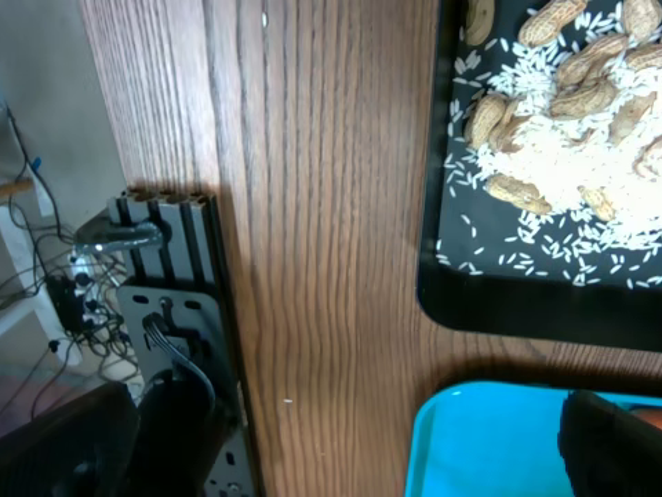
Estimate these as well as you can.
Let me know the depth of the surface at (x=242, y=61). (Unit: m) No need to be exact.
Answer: 0.23
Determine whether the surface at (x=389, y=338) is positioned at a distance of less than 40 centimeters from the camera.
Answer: yep
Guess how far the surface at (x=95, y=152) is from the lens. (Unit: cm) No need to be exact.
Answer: 129
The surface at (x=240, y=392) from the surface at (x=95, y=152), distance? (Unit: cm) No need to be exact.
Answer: 120
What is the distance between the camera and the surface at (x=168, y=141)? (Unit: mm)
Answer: 256
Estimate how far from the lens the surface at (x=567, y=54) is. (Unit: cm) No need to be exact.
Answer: 19
